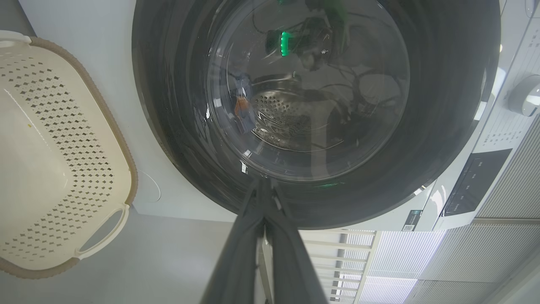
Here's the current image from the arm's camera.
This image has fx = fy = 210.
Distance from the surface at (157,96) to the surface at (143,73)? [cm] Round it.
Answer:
Approximately 3 centimeters.
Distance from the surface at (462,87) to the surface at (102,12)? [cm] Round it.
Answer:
Approximately 50 centimeters.
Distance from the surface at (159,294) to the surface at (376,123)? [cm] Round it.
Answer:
Approximately 77 centimeters.
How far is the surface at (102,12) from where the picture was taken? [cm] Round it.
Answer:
Approximately 28 centimeters.
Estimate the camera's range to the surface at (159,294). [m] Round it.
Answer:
Approximately 0.63 meters.
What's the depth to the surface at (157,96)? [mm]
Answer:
Approximately 301 millimeters.
